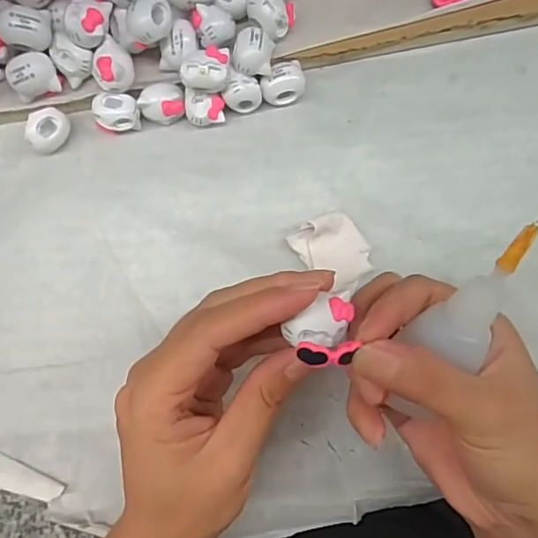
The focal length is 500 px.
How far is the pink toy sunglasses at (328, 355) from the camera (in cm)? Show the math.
Edges: (296, 349), (361, 347)
Actual span: about 2.2 cm
Apparent span = sqrt((361 - 296)^2 + (349 - 347)^2) = 65 px
Distance = focal length * actual span / apparent span = 500 * 2.2 / 65 = 16.9 cm
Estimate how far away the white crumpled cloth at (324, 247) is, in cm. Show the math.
Edges: (309, 220), (362, 284)
Actual span: about 4.4 cm
Apparent span = sqrt((362 - 309)^2 + (284 - 220)^2) = 83 px
Distance = focal length * actual span / apparent span = 500 * 4.4 / 83 = 26.5 cm
